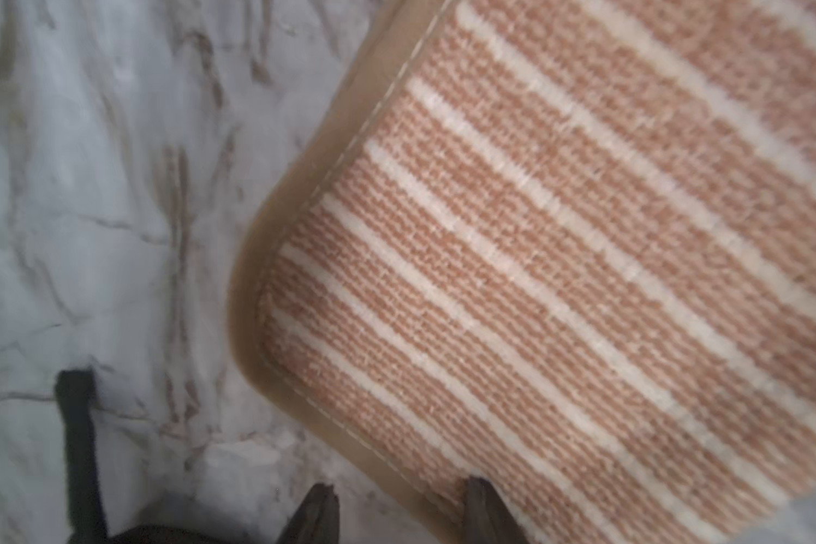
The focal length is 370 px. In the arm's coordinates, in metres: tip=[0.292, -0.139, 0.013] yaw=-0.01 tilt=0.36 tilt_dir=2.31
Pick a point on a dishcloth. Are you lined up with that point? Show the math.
Dishcloth: at (594, 247)
Spot straight below the gripper: (405, 493)
Error right in the picture ≈ 0.039 m
Error up in the picture ≈ 0.060 m
Picture right, in the arm's axes = (cos(yaw), sin(yaw)) = (cos(-0.01), sin(-0.01)) = (1.000, -0.010)
Picture up, in the arm's axes = (-sin(yaw), cos(yaw)) = (0.010, 1.000)
Move = error right × picture right + error up × picture up = 0.039 × (1.000, -0.010) + 0.060 × (0.010, 1.000) = (0.040, 0.060) m
Goal = tip + move = (0.292, -0.139) + (0.040, 0.060) = (0.332, -0.079) m
Distance to move = √(0.040² + 0.060²) = 0.072 m
Lined up (within 0.02 m)? 0.072 ≥ 0.02, so no
